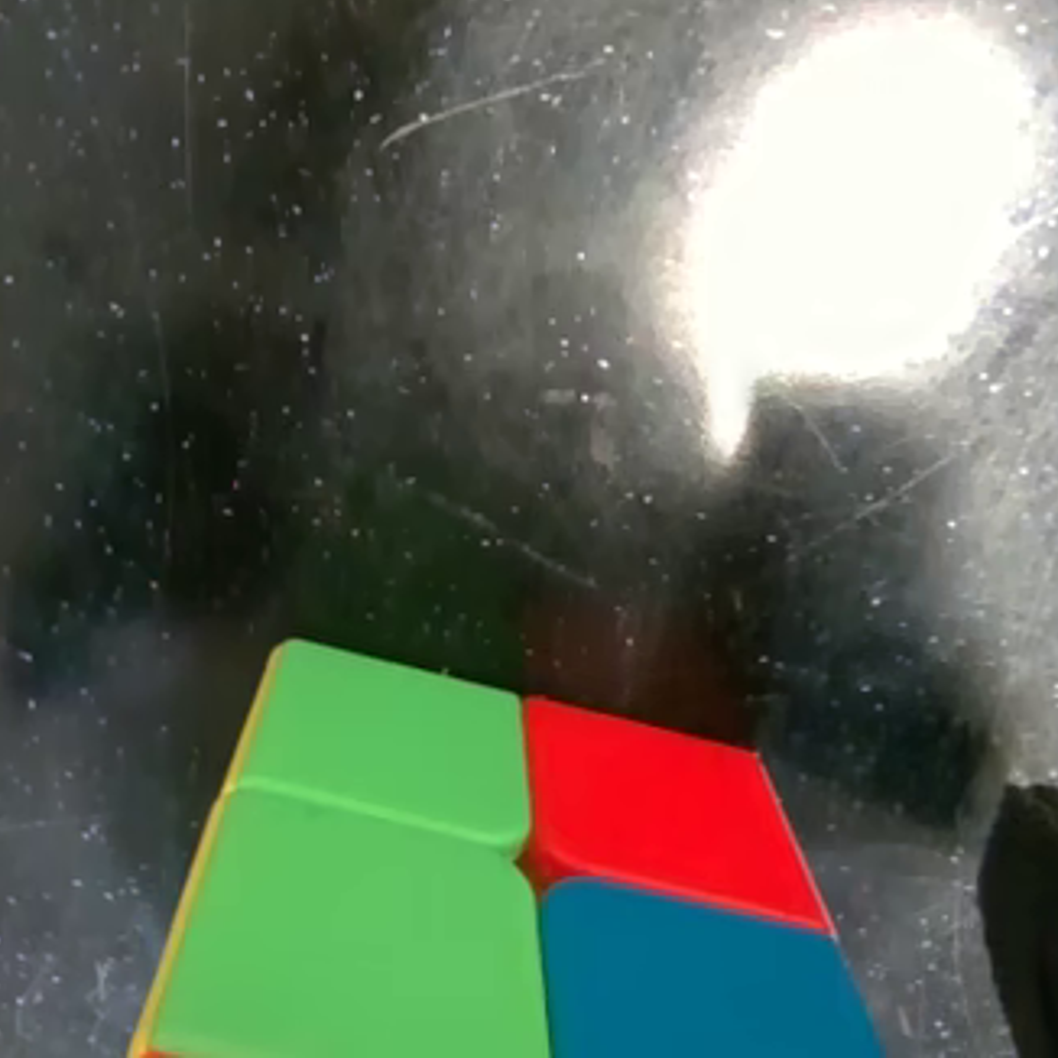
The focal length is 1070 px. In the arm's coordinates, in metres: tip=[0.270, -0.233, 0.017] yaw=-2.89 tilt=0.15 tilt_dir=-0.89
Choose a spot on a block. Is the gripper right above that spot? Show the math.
Block: at (676, 978)
Where the gripper would land: (401, 724)
Gap right in the picture ≈ 0.022 m
Gap up in the picture ≈ 0.003 m
Picture right, in the arm's axes = (cos(yaw), sin(yaw)) = (cos(-2.89), sin(-2.89)) = (-0.969, -0.249)
Picture up, in the arm's axes = (-sin(yaw), cos(yaw)) = (0.249, -0.969)
Move = gap right · picture right + gap up · picture up = 0.022 · (-0.969, -0.249) + 0.003 · (0.249, -0.969) = (-0.021, -0.008) m
Target = tip + move = (0.270, -0.233) + (-0.021, -0.008) = (0.249, -0.241) m
Length of the move = √((-0.021)² + (-0.008)²) = 0.022 m
Lined up (within 0.02 m)? 0.022 ≥ 0.02, so no
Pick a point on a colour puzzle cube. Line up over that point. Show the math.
Colour puzzle cube: at (504, 877)
Where the gripper would land: (401, 724)
Gap right in the picture ≈ 0.010 m
Gap up in the picture ≈ 0.006 m (as if seen from straight overhead; perspective puts the point's pixel below the landing spot)
Picture right, in the arm's axes = (cos(yaw), sin(yaw)) = (cos(-2.89), sin(-2.89)) = (-0.969, -0.249)
Picture up, in the arm's axes = (-sin(yaw), cos(yaw)) = (0.249, -0.969)
Move = gap right · picture right + gap up · picture up = 0.010 · (-0.969, -0.249) + 0.006 · (0.249, -0.969) = (-0.008, -0.008) m
Target = tip + move = (0.270, -0.233) + (-0.008, -0.008) = (0.262, -0.241) m
Length of the move = √((-0.008)² + (-0.008)²) = 0.011 m
Already lined up (within 0.02 m)? 0.011 < 0.02, so yes
